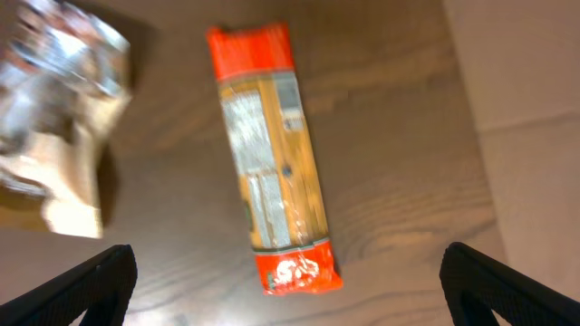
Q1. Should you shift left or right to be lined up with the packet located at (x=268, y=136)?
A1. left

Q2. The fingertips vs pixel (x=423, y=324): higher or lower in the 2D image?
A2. higher

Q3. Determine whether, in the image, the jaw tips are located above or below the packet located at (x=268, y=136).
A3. below

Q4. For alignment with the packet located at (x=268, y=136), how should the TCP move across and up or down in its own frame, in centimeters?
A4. 2.0 cm to the left and 2.7 cm down

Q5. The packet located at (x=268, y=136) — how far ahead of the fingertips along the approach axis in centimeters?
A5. approximately 20.5 cm

